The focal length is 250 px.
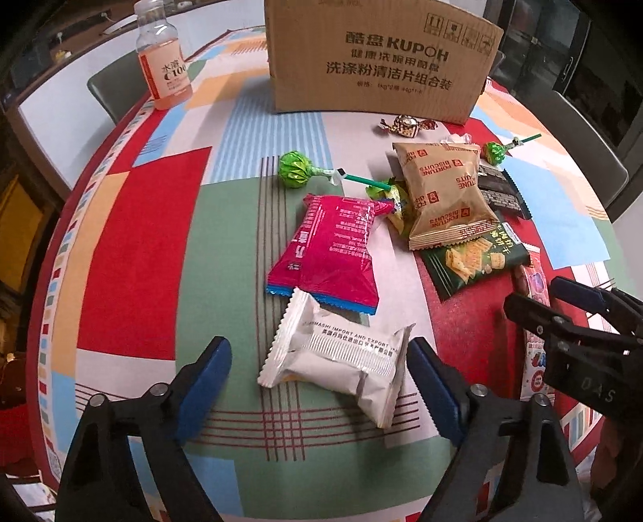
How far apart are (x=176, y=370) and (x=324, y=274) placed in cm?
10.0

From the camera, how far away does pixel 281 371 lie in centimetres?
9.9

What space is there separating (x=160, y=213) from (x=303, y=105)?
0.561 feet

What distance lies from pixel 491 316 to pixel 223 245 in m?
0.18

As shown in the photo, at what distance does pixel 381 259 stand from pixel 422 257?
28 mm

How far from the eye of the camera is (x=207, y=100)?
24.8cm

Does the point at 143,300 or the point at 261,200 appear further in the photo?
the point at 261,200

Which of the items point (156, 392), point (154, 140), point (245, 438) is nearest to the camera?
point (156, 392)

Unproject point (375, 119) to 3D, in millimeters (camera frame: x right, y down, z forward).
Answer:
(60, -162, 218)

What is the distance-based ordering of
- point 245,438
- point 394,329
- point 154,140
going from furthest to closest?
point 154,140, point 394,329, point 245,438

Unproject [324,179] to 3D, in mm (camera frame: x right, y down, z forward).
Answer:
(4, -70, 176)

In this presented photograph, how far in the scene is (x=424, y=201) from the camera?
5.13 inches

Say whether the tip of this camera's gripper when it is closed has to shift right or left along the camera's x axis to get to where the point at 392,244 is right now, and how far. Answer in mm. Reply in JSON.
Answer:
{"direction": "right", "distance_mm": 47}

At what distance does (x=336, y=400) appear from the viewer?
0.369 feet

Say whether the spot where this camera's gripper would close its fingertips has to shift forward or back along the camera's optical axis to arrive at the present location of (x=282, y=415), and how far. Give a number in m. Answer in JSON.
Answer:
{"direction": "back", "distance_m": 0.022}

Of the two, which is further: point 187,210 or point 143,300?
point 187,210

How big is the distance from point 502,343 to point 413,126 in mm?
201

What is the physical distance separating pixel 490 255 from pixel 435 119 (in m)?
0.19

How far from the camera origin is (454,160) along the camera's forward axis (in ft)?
0.41

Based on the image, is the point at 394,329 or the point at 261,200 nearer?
the point at 394,329

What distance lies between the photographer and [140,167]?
0.19 meters

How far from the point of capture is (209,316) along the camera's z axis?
0.13m

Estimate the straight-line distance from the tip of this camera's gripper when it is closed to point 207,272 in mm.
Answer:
78

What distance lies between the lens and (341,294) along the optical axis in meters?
0.12

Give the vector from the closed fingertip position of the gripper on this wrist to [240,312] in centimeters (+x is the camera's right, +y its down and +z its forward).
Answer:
(-4.3, -1.3, 0.1)

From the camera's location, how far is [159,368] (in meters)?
0.11

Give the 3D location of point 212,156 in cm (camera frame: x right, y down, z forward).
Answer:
(-9.5, -10.4, 18.9)
